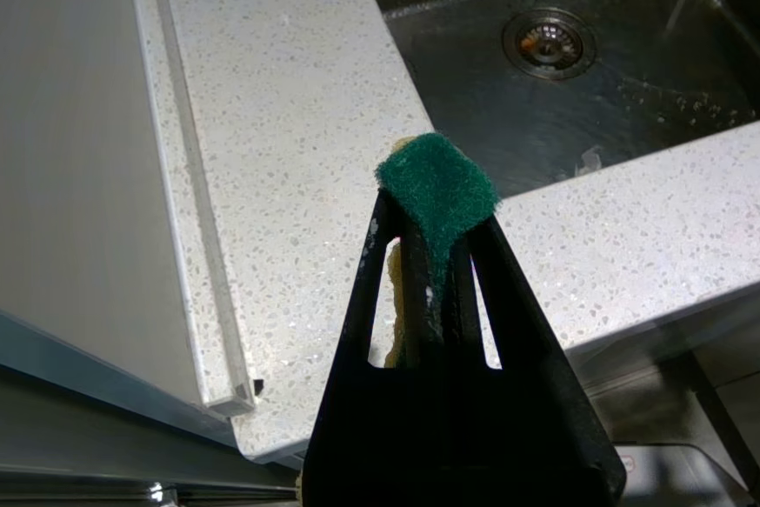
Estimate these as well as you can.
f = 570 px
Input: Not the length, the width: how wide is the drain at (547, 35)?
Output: Best guess: 11.6 cm.
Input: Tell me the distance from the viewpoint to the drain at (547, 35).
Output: Its depth is about 72.3 cm.
